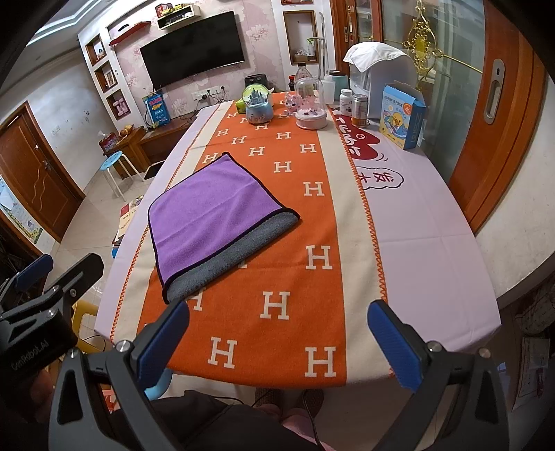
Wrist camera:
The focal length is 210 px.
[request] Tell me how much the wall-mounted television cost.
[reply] I can't tell what the television cost from the photo.
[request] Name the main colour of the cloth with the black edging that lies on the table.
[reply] The cloth is mainly purple.
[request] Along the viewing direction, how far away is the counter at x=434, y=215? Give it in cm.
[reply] 37.8
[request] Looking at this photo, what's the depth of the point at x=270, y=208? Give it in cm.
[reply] 43.7
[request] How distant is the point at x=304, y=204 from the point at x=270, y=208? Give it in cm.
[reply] 7.1
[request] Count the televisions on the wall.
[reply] There is one television on the wall.
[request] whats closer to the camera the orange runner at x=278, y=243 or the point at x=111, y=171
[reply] orange runner at x=278, y=243
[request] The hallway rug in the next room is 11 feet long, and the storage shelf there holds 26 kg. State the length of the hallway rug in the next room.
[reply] The hallway rug is 11 feet long.
